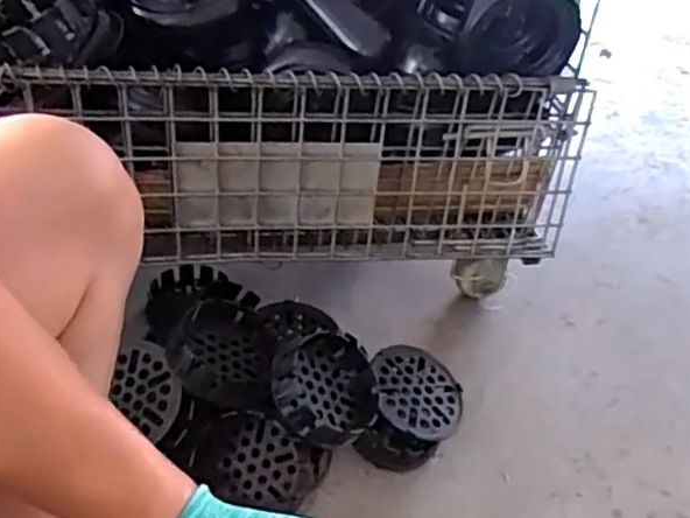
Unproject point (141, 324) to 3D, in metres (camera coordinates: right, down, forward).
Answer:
(-0.292, 0.095, 1.025)

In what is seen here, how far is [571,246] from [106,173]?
974mm

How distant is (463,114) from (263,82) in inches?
9.51

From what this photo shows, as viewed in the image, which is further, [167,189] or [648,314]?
[648,314]

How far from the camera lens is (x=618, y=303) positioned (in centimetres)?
115.8

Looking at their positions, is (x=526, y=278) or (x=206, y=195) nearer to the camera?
(x=206, y=195)

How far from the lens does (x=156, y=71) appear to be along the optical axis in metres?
0.768

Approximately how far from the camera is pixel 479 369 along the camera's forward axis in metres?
1.010

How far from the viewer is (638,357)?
3.498 feet

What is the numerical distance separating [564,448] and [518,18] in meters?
0.534

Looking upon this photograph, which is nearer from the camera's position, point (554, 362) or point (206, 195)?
point (206, 195)

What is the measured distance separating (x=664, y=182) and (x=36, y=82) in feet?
3.895

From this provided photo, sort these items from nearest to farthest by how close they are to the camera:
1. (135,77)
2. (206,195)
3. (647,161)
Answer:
(135,77) → (206,195) → (647,161)

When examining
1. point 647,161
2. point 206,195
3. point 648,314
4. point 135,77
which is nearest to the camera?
point 135,77

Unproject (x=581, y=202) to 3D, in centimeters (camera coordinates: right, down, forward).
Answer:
(45.4, -10.9, 137.4)

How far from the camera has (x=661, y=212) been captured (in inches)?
53.98

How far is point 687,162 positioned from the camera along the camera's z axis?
1514 mm

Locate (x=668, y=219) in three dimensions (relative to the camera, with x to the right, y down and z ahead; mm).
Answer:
(613, -74, 1355)

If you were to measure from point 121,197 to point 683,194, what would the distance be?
1.257 metres

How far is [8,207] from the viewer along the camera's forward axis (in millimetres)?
445

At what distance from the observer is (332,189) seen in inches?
34.78

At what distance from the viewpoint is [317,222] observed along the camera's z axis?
907mm

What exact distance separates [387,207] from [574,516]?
0.443 metres
